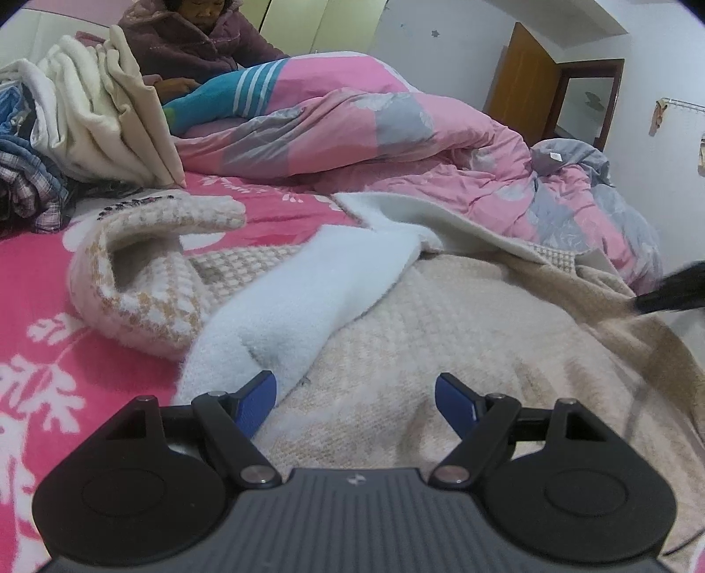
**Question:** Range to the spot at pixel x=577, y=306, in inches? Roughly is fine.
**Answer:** 16 in

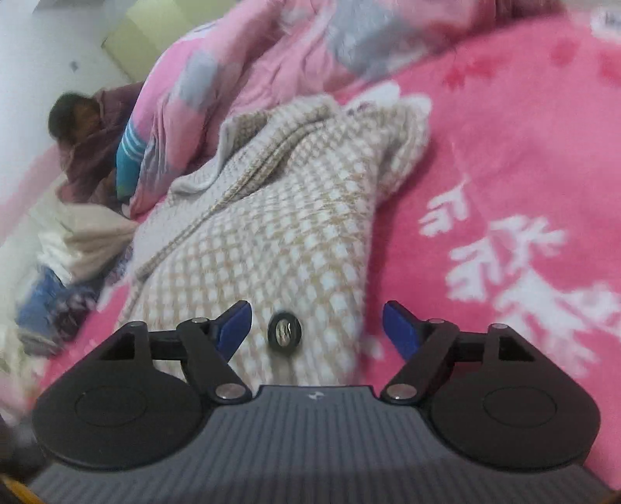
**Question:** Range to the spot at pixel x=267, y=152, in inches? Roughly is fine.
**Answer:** 13 in

